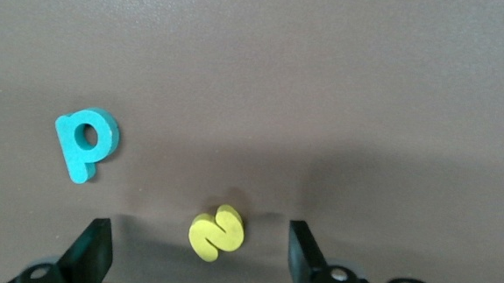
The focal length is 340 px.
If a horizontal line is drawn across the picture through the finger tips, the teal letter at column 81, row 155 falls above it.
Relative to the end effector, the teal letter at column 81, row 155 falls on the left.
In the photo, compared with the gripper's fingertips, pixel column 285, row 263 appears lower.
